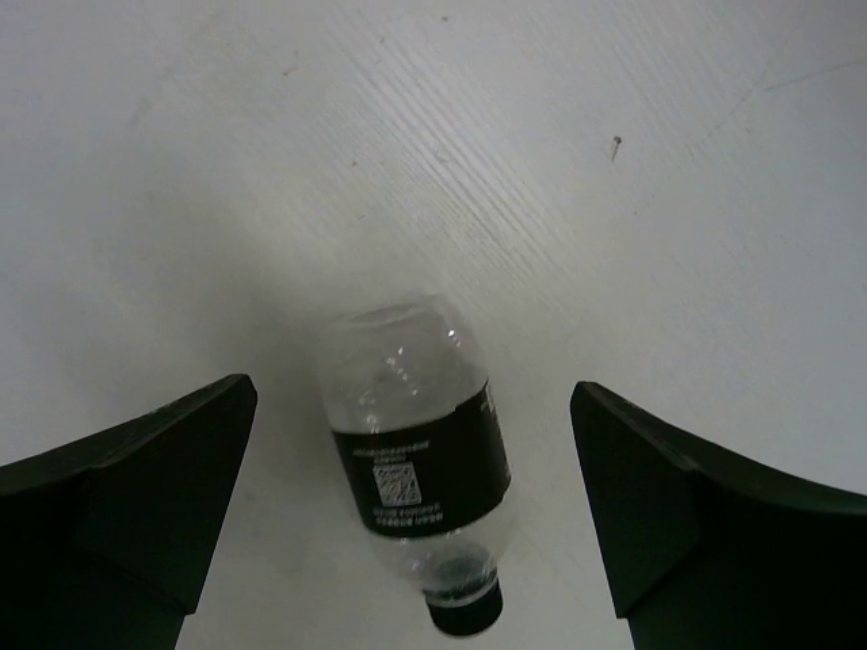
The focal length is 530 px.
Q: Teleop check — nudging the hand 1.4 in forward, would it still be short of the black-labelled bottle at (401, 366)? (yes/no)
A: no
